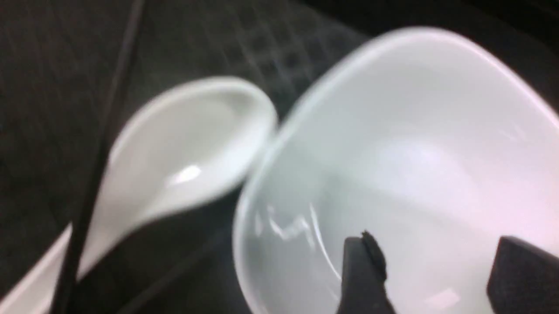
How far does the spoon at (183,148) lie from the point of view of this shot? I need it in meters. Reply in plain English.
Depth: 0.155 m.

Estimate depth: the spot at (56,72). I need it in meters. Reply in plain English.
Approximately 0.152 m.

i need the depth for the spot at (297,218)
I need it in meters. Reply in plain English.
0.154 m, roughly.

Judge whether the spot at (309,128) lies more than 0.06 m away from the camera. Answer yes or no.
Yes.

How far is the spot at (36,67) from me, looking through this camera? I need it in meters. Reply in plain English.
0.152 m or so.

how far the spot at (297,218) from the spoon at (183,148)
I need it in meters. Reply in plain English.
I'd say 0.052 m.

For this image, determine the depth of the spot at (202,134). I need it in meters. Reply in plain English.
The spot at (202,134) sits about 0.155 m away.

